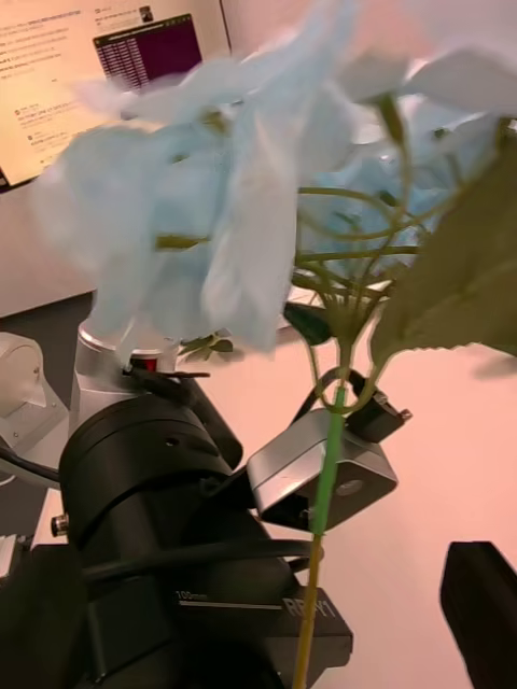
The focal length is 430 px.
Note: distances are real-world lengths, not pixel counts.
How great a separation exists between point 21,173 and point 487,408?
70.53 inches

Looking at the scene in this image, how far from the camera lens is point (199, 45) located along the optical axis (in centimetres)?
175.1

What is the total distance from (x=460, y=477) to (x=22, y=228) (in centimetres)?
250.7

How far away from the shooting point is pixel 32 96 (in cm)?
154.5

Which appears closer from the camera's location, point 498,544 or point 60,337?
point 498,544

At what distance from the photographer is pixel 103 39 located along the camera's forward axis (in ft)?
5.298

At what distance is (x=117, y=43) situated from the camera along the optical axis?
164.8 centimetres

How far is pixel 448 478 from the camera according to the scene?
0.382 meters

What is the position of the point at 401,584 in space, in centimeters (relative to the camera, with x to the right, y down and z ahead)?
(11.6, 18.6, 32.7)

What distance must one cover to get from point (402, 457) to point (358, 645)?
0.167m

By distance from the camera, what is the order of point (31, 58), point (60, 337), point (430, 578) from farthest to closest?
point (60, 337)
point (31, 58)
point (430, 578)

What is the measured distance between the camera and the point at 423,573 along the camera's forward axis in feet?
1.081

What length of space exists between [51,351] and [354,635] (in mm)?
2210

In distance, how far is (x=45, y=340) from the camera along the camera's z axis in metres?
2.301

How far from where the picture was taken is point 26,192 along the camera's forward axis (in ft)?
7.126

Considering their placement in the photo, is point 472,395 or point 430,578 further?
point 472,395

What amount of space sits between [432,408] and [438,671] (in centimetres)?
23.1

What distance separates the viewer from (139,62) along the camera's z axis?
5.597ft

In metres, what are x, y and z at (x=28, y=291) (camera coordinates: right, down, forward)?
(-1.341, -0.328, 2.515)

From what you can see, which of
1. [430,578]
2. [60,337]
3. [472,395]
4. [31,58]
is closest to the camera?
[430,578]

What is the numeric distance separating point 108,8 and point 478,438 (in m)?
1.959

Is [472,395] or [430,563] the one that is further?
[472,395]

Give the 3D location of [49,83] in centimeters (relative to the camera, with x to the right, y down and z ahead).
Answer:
(-76.0, -98.0, 156.0)
